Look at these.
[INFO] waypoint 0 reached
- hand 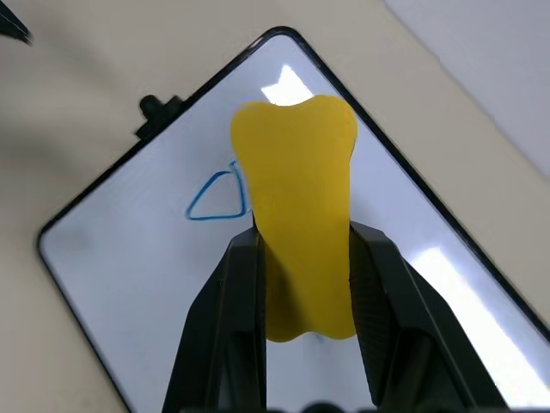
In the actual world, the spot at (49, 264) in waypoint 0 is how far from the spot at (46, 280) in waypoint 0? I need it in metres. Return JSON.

{"estimate_m": 0.010}

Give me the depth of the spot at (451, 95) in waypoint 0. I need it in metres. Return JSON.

{"estimate_m": 0.195}

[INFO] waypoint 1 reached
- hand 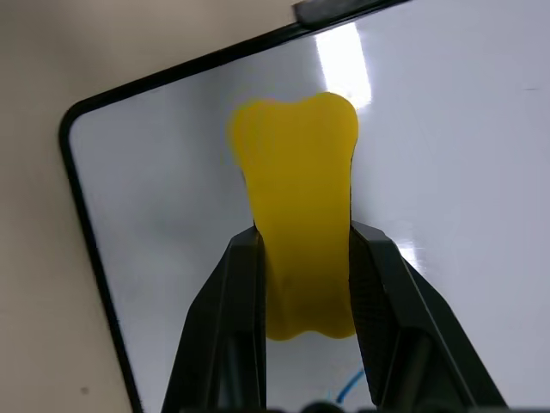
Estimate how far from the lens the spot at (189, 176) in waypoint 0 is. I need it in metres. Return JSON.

{"estimate_m": 0.201}

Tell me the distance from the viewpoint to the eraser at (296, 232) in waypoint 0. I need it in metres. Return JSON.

{"estimate_m": 0.090}

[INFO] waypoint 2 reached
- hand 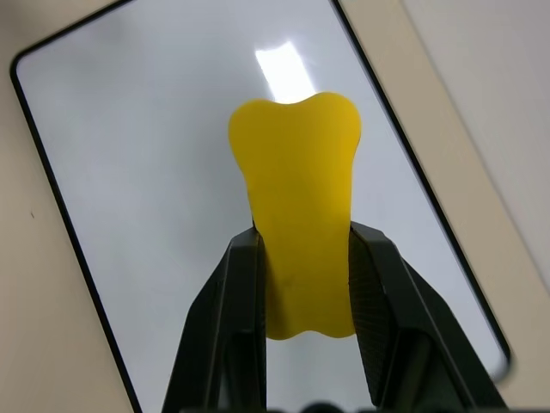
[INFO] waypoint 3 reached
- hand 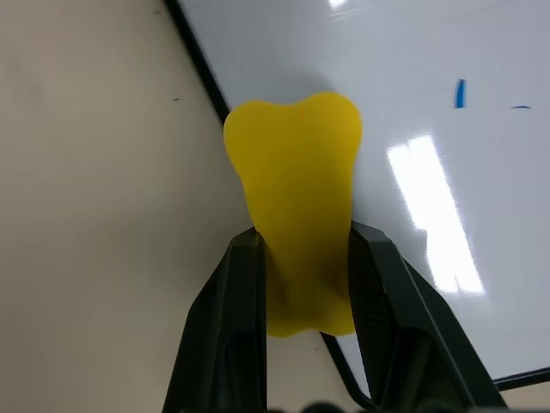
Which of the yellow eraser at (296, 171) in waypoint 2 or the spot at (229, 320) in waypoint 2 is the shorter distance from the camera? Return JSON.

{"estimate": "spot at (229, 320) in waypoint 2"}

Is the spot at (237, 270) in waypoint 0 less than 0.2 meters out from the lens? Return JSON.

{"estimate": true}

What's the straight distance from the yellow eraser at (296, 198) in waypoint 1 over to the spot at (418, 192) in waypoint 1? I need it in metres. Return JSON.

{"estimate_m": 0.046}

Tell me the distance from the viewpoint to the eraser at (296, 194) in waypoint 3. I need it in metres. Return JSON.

{"estimate_m": 0.086}

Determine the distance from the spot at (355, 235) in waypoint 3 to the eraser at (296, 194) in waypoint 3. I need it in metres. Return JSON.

{"estimate_m": 0.018}

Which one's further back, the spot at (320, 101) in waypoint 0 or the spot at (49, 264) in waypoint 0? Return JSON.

{"estimate": "spot at (49, 264) in waypoint 0"}

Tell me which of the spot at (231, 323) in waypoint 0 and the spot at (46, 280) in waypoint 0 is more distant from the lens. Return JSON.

{"estimate": "spot at (46, 280) in waypoint 0"}

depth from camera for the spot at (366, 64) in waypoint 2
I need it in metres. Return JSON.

{"estimate_m": 0.203}

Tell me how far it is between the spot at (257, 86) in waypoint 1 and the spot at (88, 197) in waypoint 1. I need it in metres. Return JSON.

{"estimate_m": 0.074}

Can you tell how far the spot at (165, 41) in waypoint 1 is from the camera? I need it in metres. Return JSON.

{"estimate_m": 0.115}

